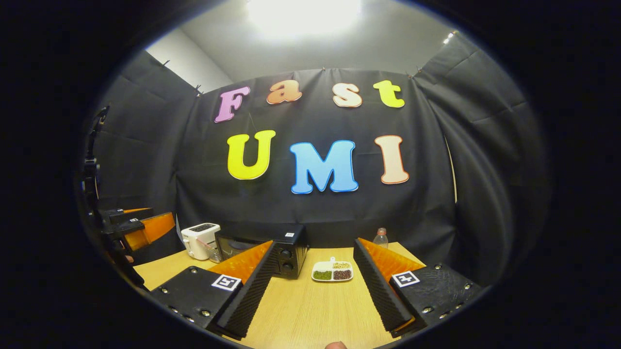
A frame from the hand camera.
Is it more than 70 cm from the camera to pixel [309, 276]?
no
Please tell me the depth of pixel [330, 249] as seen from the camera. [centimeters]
75.0 cm
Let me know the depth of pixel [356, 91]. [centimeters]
87.1 cm
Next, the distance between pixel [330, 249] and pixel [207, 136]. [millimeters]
1190 mm
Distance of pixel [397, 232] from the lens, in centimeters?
72.8 cm
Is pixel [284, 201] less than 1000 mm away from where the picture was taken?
yes
